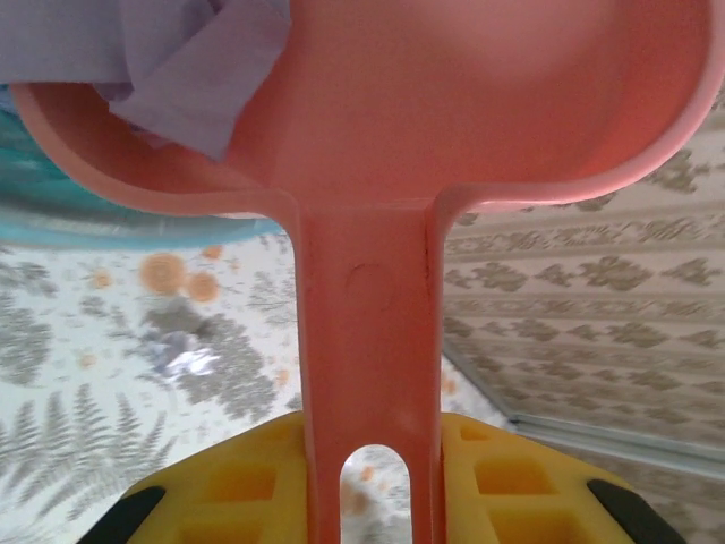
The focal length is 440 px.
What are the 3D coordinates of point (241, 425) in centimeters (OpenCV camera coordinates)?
(-13.1, 16.1, 46.3)

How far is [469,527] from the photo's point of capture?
58 millimetres

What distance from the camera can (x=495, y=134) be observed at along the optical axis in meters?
0.109

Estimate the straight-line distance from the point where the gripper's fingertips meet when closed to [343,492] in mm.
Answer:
542

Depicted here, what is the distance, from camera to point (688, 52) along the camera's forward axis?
8.5cm

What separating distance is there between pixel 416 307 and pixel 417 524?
38 mm

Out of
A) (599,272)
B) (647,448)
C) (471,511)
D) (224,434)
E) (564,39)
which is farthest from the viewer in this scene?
(647,448)

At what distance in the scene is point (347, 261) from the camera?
0.243 ft

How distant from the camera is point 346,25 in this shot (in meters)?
0.112

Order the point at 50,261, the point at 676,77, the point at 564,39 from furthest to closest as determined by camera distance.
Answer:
the point at 50,261 → the point at 564,39 → the point at 676,77

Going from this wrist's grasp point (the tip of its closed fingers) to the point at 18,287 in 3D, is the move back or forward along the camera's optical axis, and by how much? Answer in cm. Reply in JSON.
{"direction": "forward", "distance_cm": 23.1}

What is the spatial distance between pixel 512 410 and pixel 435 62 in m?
0.994

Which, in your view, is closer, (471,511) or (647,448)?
(471,511)

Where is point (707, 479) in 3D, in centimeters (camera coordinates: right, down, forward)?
(62.0, 37.7, 79.5)

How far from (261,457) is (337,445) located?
0.042ft

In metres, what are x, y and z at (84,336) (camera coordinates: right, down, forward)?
(-0.230, 0.051, 0.356)

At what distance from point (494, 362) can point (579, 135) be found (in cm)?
76.1

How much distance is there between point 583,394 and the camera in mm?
800

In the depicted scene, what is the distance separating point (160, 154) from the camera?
4.31 inches

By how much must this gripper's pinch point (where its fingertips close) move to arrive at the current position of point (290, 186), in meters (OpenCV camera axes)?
(-0.021, -0.056, 0.017)

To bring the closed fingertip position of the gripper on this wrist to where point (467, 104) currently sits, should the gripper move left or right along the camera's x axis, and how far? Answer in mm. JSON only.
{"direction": "right", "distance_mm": 24}

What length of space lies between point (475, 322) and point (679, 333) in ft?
0.890

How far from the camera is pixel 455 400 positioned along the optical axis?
78.8 centimetres

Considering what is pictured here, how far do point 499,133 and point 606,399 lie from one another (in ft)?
2.682

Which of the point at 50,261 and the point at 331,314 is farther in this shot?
the point at 50,261

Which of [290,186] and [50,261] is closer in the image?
[290,186]

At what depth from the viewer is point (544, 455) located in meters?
0.073
